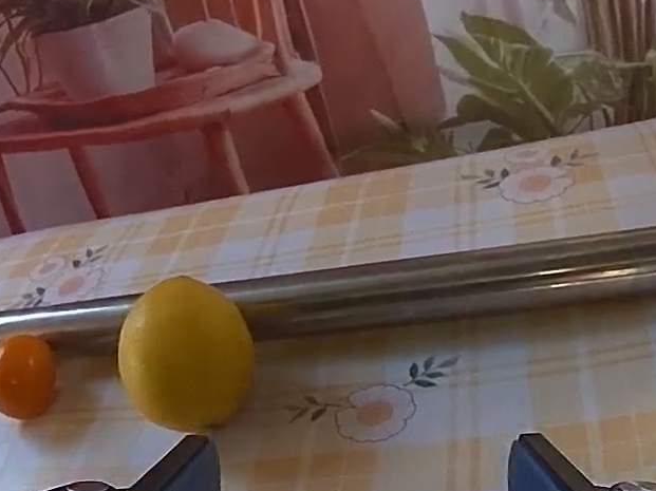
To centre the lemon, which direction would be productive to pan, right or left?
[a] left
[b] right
a
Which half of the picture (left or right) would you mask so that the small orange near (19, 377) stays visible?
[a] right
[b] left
a
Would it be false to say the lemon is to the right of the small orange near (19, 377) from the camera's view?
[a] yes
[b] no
b
